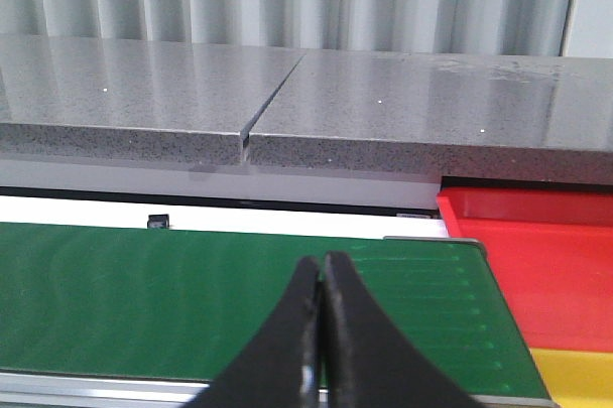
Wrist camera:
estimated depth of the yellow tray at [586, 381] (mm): 333
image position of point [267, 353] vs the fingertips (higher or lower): lower
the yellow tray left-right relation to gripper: right
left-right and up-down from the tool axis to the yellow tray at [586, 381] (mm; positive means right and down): [173, 186]
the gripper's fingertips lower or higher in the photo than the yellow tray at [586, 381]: higher
